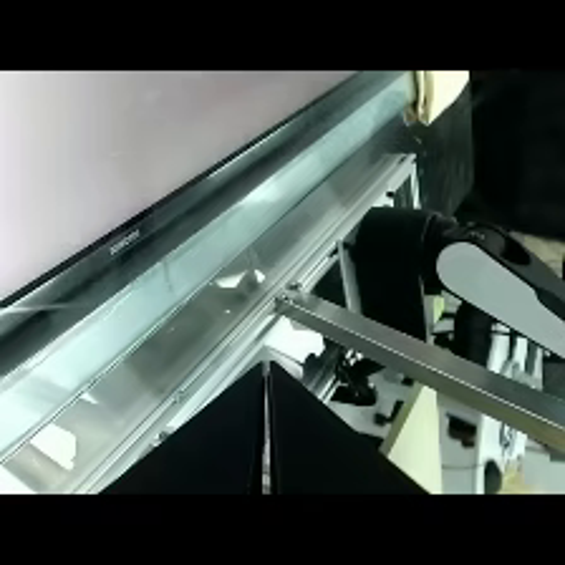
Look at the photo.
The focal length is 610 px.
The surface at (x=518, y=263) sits 0.58 m from the camera.
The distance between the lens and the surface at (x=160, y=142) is 0.41 m.
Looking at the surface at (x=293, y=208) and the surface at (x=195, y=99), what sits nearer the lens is the surface at (x=195, y=99).
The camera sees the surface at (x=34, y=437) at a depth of 0.34 m.
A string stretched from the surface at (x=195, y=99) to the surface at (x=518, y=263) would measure 0.35 m.
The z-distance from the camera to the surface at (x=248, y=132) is 0.50 m.
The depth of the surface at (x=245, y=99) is 0.49 m.
